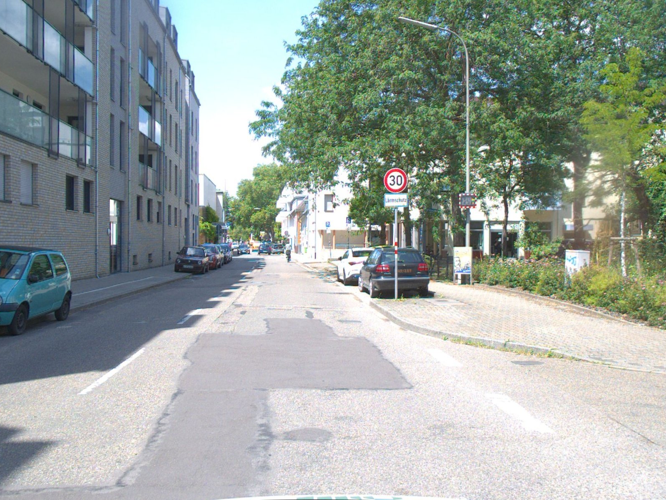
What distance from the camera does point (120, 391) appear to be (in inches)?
285

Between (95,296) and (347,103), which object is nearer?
(95,296)

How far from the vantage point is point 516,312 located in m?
14.5

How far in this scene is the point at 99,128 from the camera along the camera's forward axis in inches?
1078

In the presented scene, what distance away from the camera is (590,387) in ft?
24.7

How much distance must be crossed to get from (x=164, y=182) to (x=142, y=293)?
20.2 meters

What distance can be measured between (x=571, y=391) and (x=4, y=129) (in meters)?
16.9

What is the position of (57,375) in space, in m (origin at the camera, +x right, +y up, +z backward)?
(-3.32, -1.44, -8.03)

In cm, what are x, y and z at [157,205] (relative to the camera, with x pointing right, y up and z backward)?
(-1043, 255, -3974)

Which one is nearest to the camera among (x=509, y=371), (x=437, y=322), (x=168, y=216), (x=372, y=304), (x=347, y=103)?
(x=509, y=371)

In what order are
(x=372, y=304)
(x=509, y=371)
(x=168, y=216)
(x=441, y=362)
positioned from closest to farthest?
(x=509, y=371) → (x=441, y=362) → (x=372, y=304) → (x=168, y=216)

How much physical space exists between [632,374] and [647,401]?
1.56 metres

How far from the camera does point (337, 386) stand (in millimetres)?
7419

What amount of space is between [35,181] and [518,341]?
16512 millimetres

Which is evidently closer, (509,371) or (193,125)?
(509,371)

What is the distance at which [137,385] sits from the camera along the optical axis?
7367 mm

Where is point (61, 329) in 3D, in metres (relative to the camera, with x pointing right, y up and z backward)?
(-5.11, -1.43, -12.54)

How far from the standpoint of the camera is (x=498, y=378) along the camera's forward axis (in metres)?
7.90

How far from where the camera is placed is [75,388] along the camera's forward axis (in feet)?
24.4

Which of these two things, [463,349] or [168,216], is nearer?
[463,349]

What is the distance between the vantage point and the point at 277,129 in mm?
36895

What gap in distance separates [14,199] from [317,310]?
32.1 ft

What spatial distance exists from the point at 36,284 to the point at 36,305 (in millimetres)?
361
